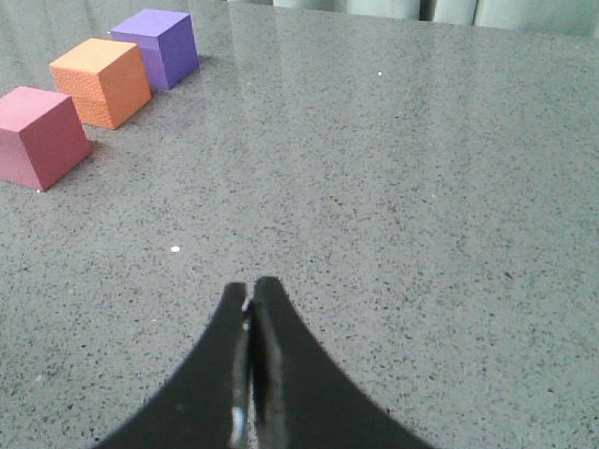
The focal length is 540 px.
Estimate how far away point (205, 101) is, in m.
0.536
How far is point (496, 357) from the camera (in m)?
0.285
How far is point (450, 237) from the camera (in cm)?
35.5
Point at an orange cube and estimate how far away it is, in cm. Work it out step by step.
Position in the image: (102, 71)
Edge pixels: (81, 43), (130, 116)
Span in the image = √((130 - 81)² + (116 - 43)²) = 88 px
Real span ≈ 8.5 cm
Distance from the camera = focal length × real span / span in the image = 540 × 8.5 / 88 = 52.2 cm
